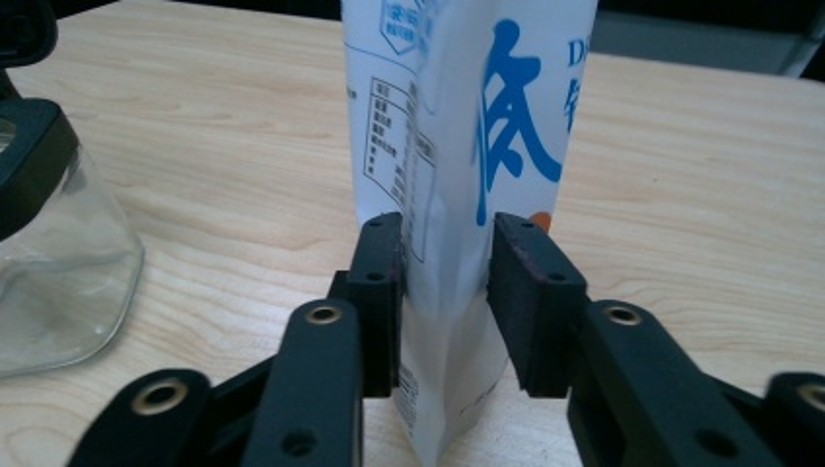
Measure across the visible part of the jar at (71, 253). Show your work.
Real size: about 9.4 cm
Edges: (71, 127), (71, 362)
Size in pixels = 362 - 127 = 235 px
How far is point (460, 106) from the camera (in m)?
0.076
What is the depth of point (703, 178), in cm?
26.1
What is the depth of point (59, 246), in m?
0.199
